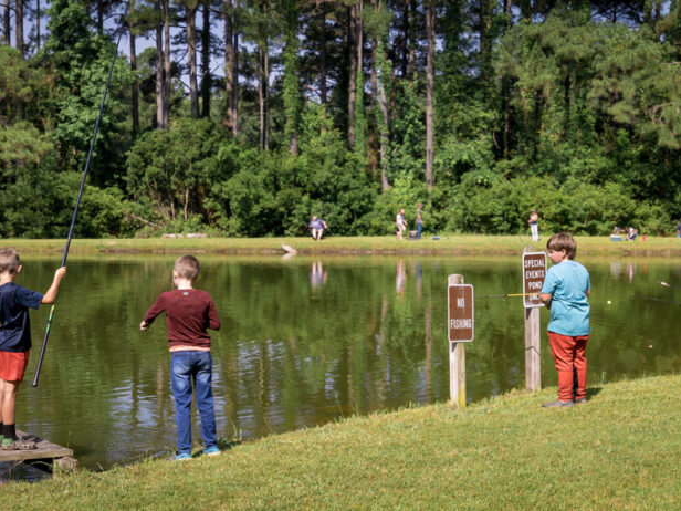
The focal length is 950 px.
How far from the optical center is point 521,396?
34.9 ft

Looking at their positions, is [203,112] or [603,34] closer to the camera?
[603,34]

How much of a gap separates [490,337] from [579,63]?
1490 inches

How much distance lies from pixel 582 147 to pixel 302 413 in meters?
43.7

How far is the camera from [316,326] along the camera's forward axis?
59.0 ft

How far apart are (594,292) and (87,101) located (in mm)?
35916

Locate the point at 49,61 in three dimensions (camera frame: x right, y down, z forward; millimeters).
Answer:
(-16206, -10797, 52944)

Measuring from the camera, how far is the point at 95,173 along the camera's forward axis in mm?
53916

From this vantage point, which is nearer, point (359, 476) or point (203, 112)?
point (359, 476)

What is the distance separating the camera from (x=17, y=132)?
1946 inches

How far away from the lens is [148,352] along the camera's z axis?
15.2 metres

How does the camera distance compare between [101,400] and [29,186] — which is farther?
[29,186]

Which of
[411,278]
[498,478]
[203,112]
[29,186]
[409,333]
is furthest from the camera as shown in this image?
[203,112]

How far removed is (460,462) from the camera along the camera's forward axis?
24.3ft

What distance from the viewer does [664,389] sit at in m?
10.4

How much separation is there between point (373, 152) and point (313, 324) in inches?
1647

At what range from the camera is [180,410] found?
8.13 meters

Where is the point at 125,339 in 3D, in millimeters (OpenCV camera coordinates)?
(-3738, 1451, 16529)

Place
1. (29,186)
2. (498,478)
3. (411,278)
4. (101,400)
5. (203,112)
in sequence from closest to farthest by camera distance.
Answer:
(498,478) < (101,400) < (411,278) < (29,186) < (203,112)

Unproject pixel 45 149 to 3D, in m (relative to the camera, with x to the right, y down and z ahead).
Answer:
(-15.25, -5.47, 49.28)

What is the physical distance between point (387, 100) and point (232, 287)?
3376 cm

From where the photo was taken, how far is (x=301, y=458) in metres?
7.81

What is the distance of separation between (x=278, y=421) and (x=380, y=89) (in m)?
47.3
